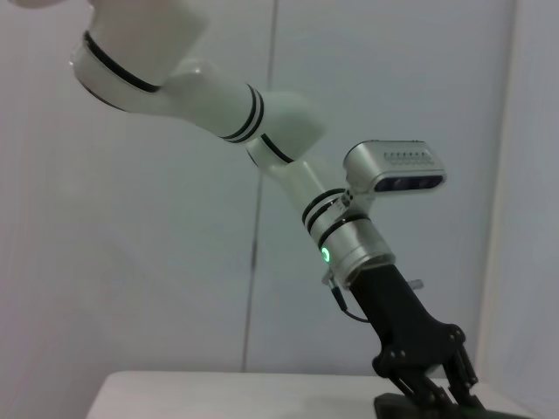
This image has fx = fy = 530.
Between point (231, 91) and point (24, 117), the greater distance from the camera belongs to point (24, 117).
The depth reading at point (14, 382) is 0.771 metres.
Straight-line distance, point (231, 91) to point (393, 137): 0.420 metres.
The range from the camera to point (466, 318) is 0.871 metres.
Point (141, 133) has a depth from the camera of 0.774 metres.
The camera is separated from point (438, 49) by 0.840 metres.
